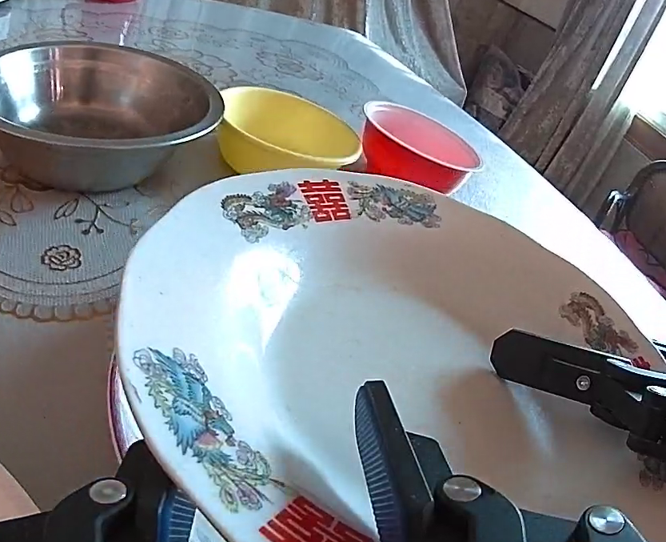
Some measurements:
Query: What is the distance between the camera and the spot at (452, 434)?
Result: 156 millimetres.
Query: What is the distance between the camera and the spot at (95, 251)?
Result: 238 millimetres.
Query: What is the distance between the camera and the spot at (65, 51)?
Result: 287 millimetres.
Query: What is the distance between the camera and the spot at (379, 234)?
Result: 207 millimetres.
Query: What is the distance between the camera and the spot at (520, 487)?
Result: 150 millimetres.
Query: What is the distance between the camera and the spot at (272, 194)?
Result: 186 millimetres.
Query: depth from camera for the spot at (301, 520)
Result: 93 millimetres.
